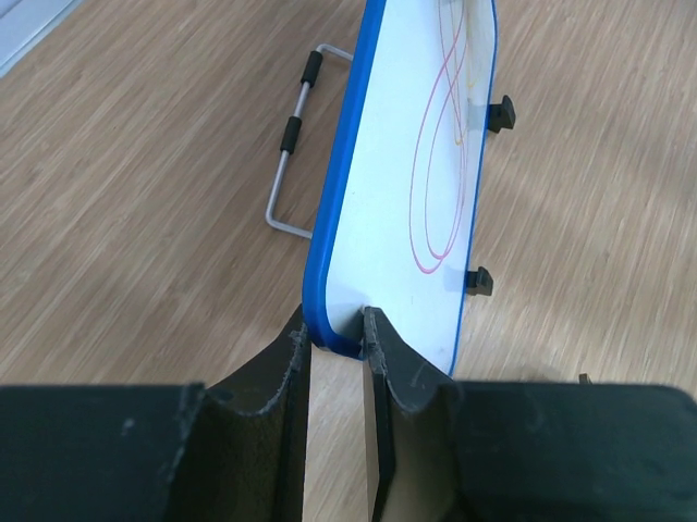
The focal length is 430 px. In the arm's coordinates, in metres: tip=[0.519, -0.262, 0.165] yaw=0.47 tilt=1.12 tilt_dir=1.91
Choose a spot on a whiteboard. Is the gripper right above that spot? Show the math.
Whiteboard: at (419, 163)
Going straight down, the gripper lands at: (339, 315)
Gap right in the image ≈ 0.042 m
Gap up in the image ≈ 0.071 m
Image right, in the arm's axes = (cos(yaw), sin(yaw)) = (cos(0.47), sin(0.47)) = (0.892, 0.453)
Image up, in the arm's axes = (-sin(yaw), cos(yaw)) = (-0.453, 0.892)
Move = gap right × image right + gap up × image up = 0.042 × (0.892, 0.453) + 0.071 × (-0.453, 0.892) = (0.005, 0.082) m
Goal = tip + move = (0.519, -0.262) + (0.005, 0.082) = (0.524, -0.180) m
Distance to move = √(0.005² + 0.082²) = 0.082 m
Lined up (within 0.02 m)? 0.082 ≥ 0.02, so no
